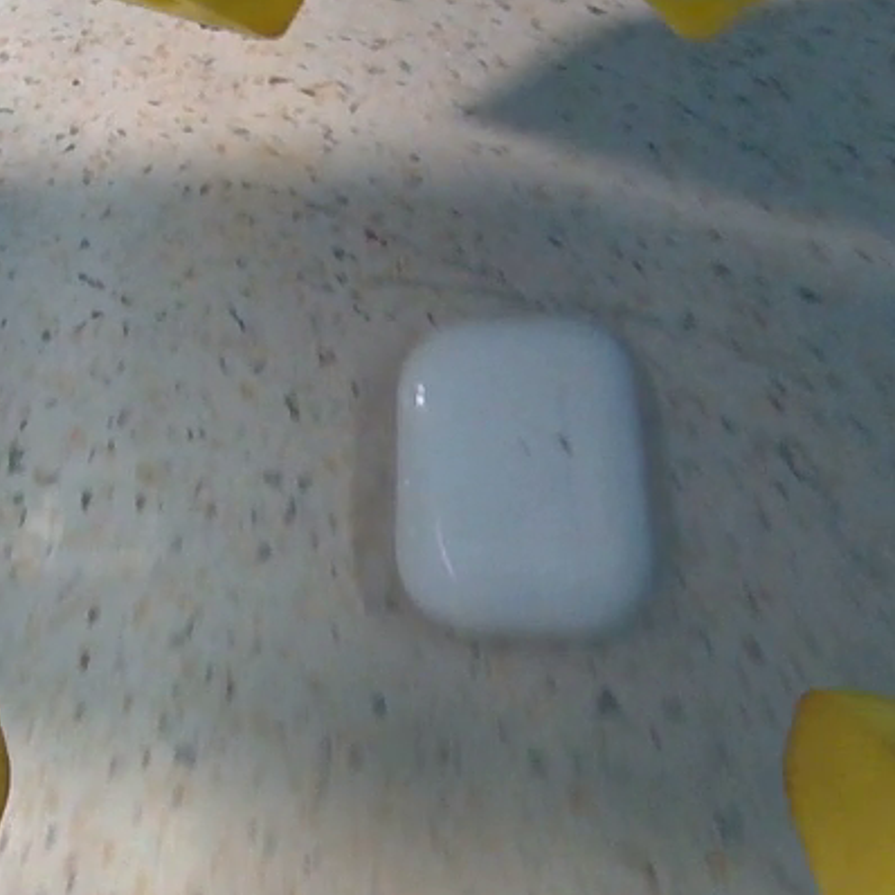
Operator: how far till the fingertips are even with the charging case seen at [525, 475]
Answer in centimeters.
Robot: 6.3
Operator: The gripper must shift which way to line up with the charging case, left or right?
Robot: right
